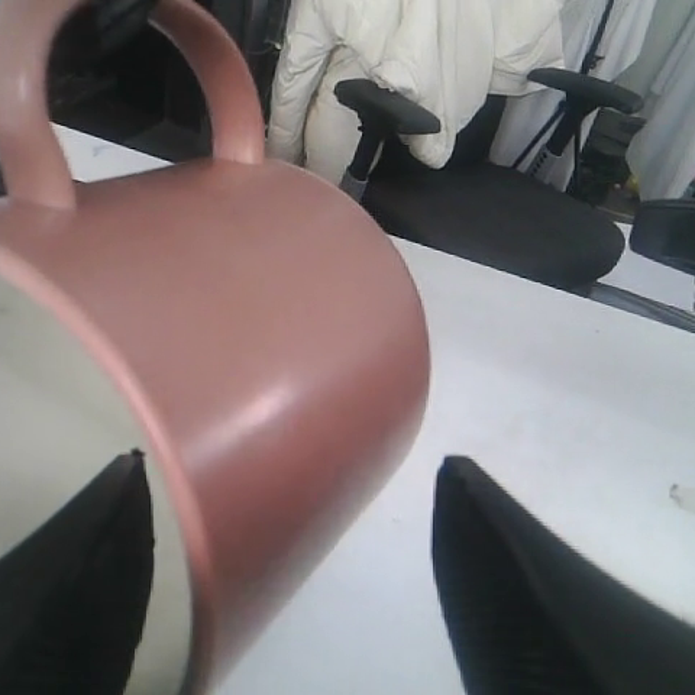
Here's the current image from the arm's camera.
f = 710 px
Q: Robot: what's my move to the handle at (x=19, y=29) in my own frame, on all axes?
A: 4.5 centimetres left, 7.4 centimetres up, 2.5 centimetres forward
